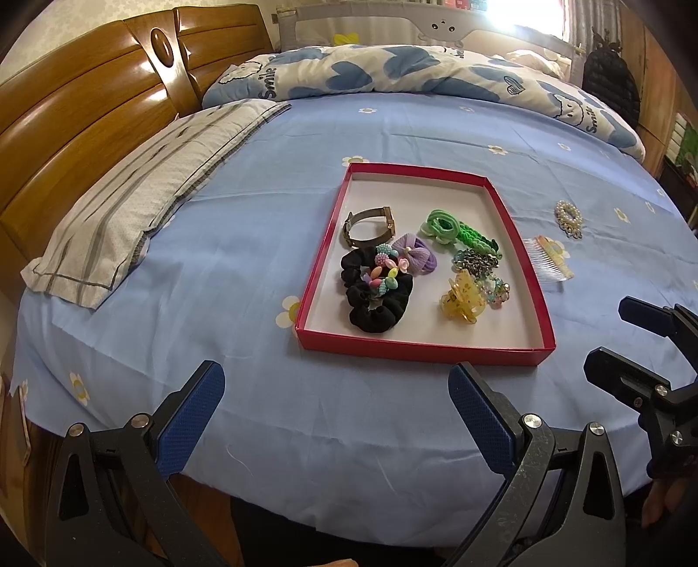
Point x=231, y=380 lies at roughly 7.8 in from the camera.
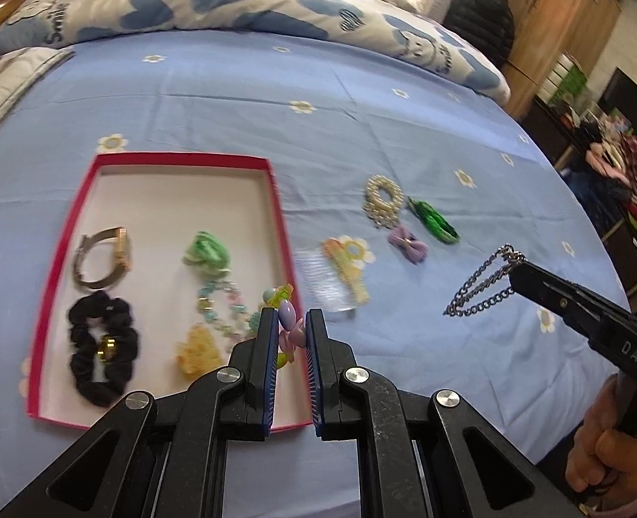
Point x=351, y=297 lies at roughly 11.3 in from the camera.
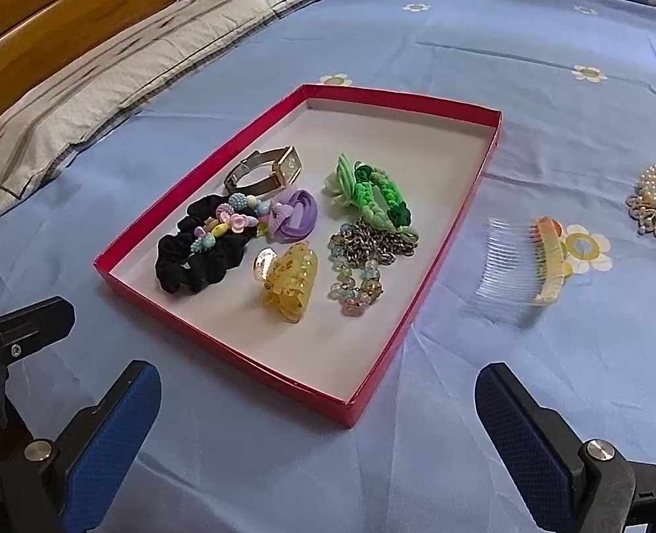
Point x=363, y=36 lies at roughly 21.3 in from the camera.
